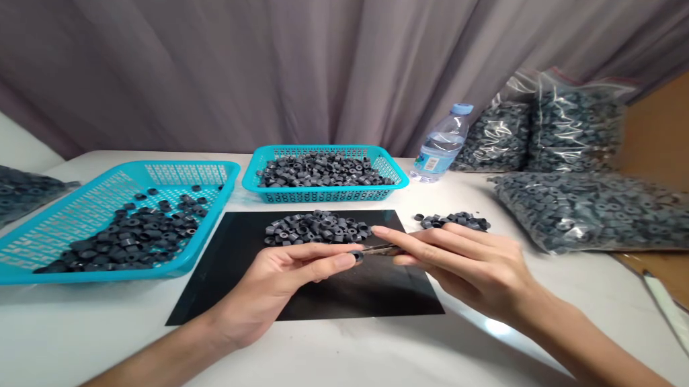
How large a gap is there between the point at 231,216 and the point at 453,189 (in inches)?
17.42

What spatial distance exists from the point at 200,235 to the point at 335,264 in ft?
0.560

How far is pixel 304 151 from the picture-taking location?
482 millimetres

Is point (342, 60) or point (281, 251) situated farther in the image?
point (342, 60)

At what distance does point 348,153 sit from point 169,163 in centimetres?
35.1

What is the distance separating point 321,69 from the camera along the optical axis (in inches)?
15.78

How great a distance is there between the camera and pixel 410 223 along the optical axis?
14.32 inches

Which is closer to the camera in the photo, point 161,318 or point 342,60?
point 161,318

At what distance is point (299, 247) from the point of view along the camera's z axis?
197mm

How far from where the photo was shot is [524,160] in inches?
20.05

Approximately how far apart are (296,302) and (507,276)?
0.207 m

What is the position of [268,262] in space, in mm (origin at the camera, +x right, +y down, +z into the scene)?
(-70, 84, 188)

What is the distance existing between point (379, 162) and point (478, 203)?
0.737 feet

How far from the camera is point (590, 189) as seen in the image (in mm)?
345

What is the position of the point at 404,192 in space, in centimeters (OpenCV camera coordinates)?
(12.2, -0.2, 44.6)

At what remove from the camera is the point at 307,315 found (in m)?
0.228

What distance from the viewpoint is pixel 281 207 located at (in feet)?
1.176

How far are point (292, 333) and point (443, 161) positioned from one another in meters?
0.437

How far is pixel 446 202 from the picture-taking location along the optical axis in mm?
429

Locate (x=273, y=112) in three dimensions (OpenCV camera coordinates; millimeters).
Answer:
(-155, -231, 467)
